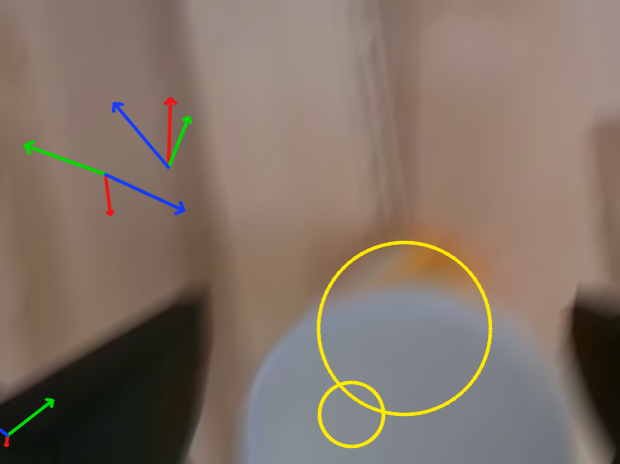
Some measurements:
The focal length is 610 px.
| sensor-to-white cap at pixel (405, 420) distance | 7.5cm |
